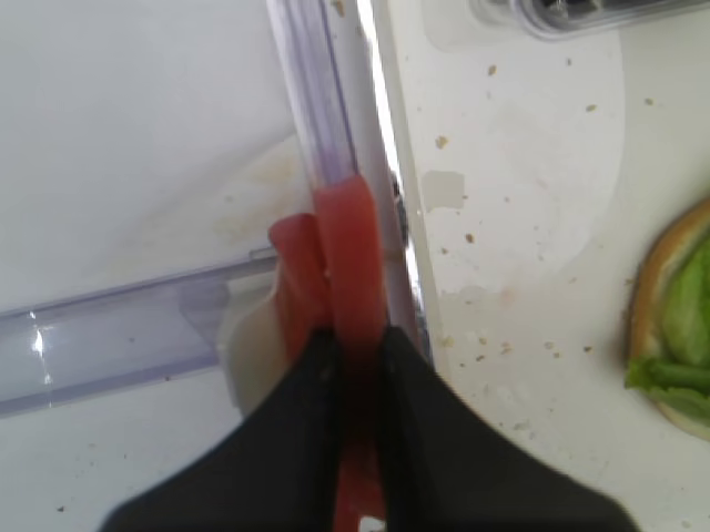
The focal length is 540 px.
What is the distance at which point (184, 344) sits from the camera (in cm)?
18.1

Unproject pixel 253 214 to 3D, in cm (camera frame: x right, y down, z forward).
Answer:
(-3.2, -0.8, 17.1)

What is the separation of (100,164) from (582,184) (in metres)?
0.149

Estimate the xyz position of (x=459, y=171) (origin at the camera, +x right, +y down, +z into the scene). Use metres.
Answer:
(0.032, -0.022, 0.170)

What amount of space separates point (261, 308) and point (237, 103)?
0.068 metres

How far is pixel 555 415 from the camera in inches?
7.86

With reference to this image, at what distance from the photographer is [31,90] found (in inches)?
6.10

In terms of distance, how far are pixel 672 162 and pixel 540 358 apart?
0.077 meters

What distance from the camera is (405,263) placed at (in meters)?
0.177

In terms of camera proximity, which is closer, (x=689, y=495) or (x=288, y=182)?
(x=288, y=182)

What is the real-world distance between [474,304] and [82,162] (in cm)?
13.1

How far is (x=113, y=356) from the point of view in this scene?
0.592ft

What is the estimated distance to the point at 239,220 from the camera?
0.171 m

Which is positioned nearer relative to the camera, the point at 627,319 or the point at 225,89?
the point at 225,89

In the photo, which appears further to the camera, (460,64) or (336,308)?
(460,64)

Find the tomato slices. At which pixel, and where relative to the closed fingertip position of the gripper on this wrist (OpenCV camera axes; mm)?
[338,255], offset (-5, -25, -11)

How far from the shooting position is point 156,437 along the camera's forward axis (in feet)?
0.626

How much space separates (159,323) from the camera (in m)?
0.178
